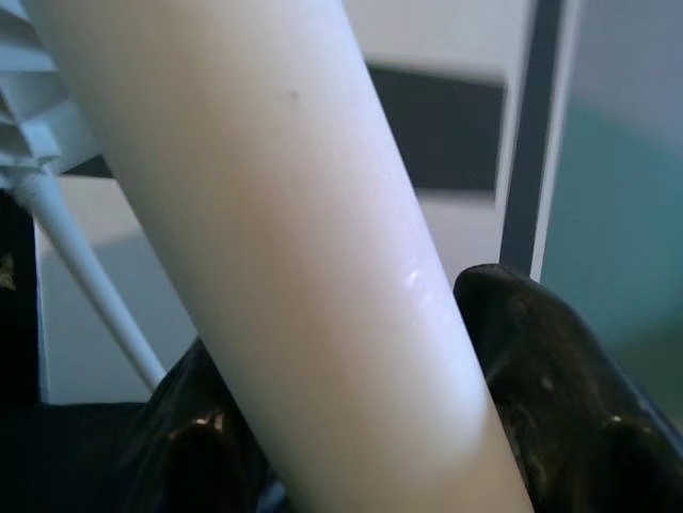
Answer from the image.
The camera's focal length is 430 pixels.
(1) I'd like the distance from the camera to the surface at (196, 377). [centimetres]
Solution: 6.2 cm
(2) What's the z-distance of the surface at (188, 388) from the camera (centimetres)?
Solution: 6.1 cm
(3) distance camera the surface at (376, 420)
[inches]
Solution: 2.2 in
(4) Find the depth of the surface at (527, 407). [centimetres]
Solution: 6.2 cm
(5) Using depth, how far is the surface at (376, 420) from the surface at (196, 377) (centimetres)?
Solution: 2.6 cm
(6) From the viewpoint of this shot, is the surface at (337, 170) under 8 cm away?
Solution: yes
